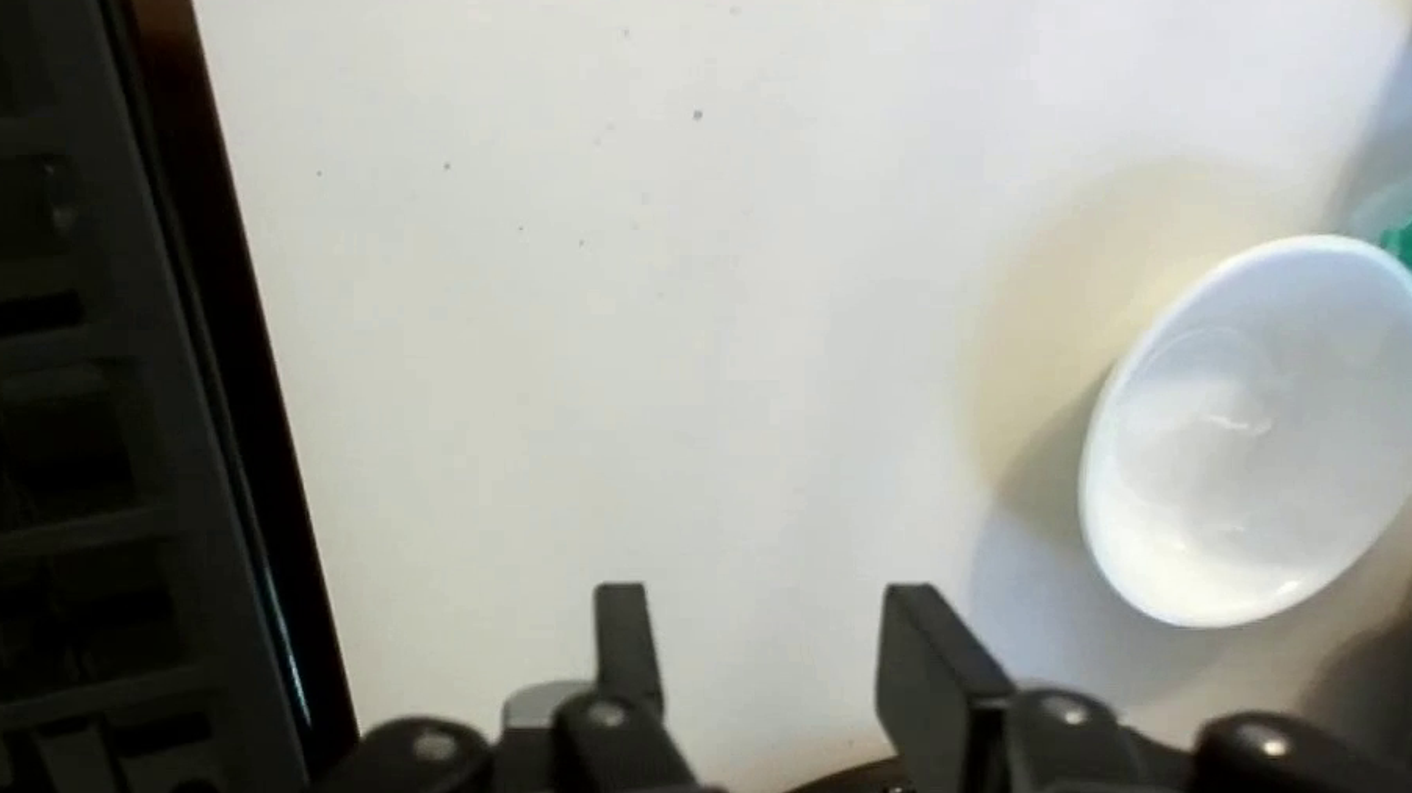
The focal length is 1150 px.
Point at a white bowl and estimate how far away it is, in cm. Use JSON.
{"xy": [1268, 432], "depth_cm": 40.6}
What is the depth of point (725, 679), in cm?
41.4
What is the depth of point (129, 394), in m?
0.309
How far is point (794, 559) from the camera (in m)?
0.401
